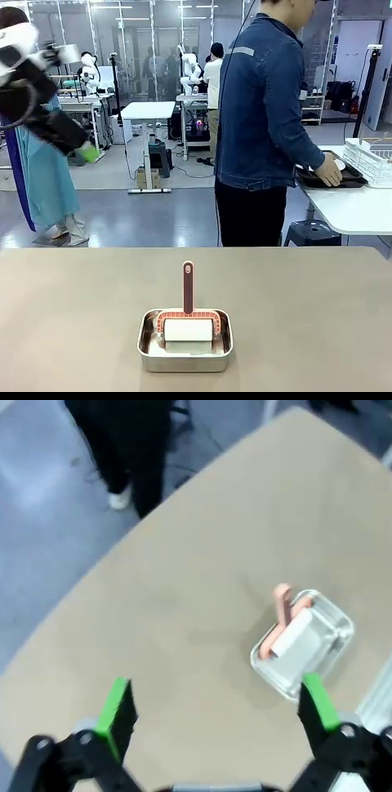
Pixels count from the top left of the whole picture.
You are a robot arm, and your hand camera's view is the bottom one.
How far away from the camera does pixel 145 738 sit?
50.5cm

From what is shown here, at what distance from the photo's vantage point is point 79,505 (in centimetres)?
167.1

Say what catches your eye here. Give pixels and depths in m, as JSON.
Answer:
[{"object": "table", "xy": [196, 564], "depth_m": 0.598}, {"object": "pan", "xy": [331, 644], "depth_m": 0.530}]

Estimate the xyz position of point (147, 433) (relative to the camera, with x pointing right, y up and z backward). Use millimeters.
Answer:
(-166, 535, -874)

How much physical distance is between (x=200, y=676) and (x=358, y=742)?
463 millimetres

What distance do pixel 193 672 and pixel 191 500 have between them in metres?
0.373

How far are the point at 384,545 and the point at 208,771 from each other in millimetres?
630

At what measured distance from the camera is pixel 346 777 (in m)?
0.579

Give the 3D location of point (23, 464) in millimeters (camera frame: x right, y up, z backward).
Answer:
(-1301, 975, -1807)

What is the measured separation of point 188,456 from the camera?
1.684 metres

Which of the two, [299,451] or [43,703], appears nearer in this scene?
[43,703]

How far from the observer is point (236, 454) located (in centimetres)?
68.6

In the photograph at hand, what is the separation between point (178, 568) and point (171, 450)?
1403 millimetres

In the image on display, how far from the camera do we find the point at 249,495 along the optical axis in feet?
2.114

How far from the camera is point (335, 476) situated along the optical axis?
663 millimetres

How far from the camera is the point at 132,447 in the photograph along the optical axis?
923 mm

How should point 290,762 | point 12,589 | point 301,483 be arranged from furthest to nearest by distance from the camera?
point 12,589 > point 301,483 > point 290,762

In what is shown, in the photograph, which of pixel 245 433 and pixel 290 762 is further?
pixel 245 433
